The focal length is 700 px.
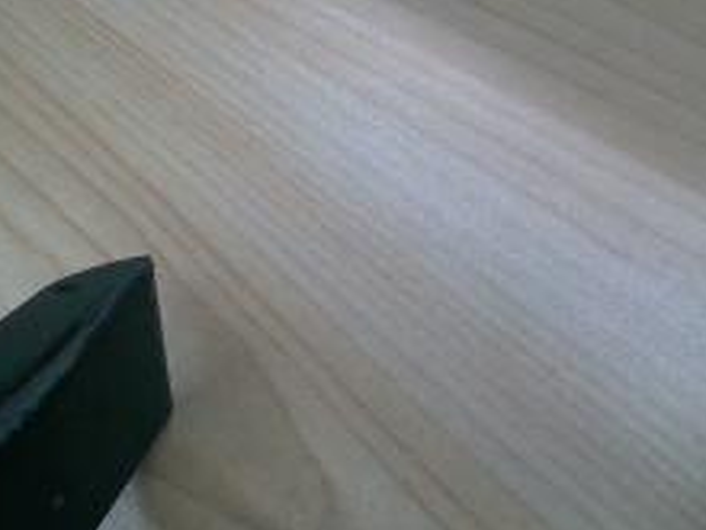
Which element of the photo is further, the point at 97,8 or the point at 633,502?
the point at 97,8

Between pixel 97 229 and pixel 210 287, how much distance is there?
1.00 inches

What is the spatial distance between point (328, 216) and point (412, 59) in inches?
1.60

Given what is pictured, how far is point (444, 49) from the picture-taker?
0.145 metres

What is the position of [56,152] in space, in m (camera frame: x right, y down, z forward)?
(-0.058, -0.022, 0.143)

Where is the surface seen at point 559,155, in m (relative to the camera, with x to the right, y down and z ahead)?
(0.041, -0.021, 0.132)

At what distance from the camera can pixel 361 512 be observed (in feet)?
0.362

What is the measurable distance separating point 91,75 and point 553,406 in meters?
0.114

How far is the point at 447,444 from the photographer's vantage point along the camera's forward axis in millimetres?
112

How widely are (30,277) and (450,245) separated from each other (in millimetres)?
76

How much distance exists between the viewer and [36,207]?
138mm

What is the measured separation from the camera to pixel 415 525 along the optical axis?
0.355ft

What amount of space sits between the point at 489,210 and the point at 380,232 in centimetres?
2.1

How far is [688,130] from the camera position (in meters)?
0.131

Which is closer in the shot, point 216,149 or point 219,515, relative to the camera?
point 219,515

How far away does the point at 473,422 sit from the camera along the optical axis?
11.3cm

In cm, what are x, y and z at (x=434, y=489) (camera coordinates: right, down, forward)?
(1.3, 3.5, 11.0)

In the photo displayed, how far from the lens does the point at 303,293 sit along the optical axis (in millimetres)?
126

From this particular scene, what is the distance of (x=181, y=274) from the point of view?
0.129 m

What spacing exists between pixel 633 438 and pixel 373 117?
0.252 feet
